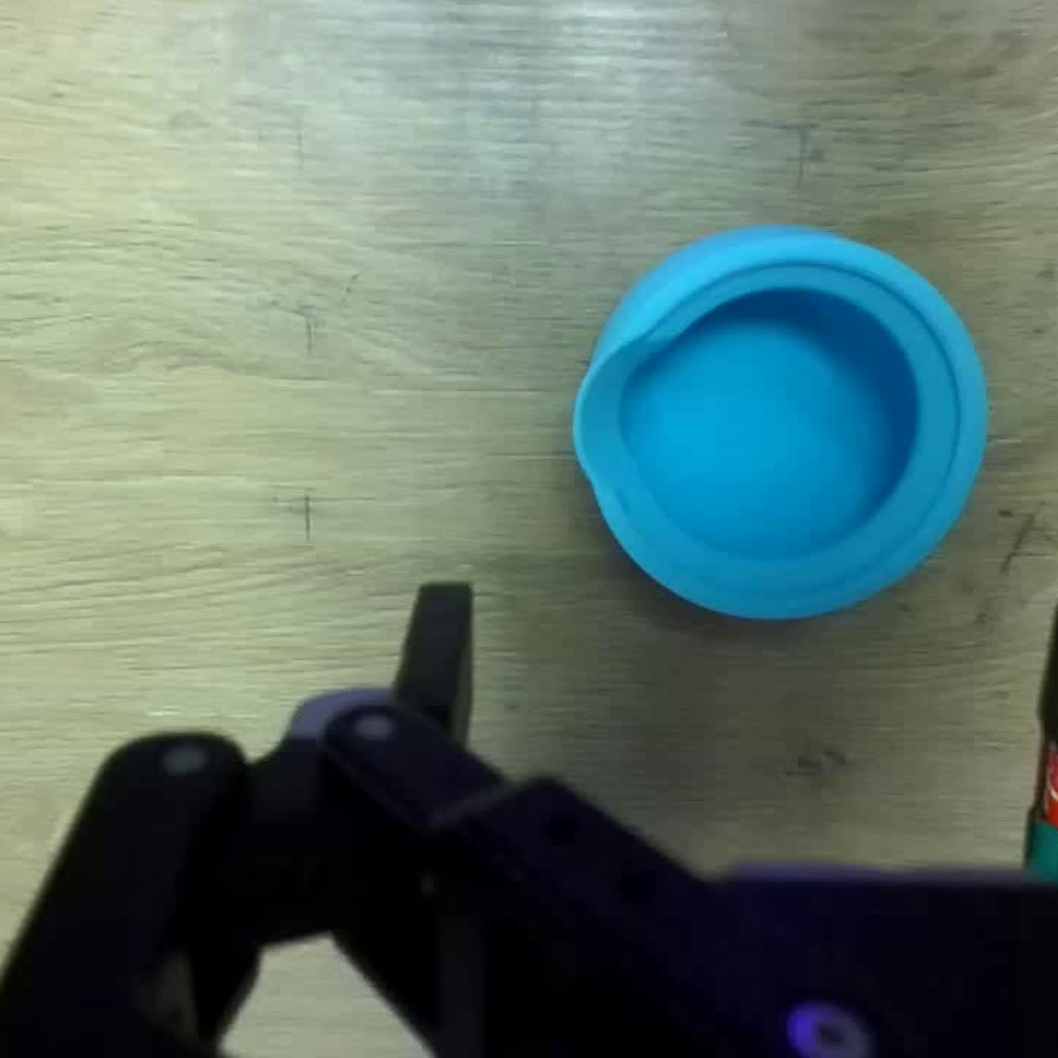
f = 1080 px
how wide would u say the bowl is
about 102 mm

Give me the range from the camera to the bowl.
about 305 mm

